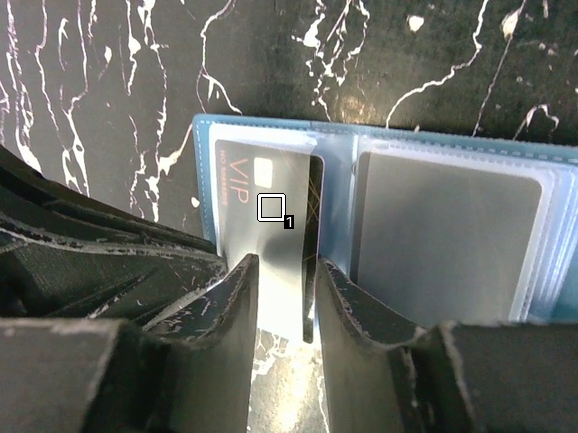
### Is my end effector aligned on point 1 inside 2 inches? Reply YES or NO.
YES.

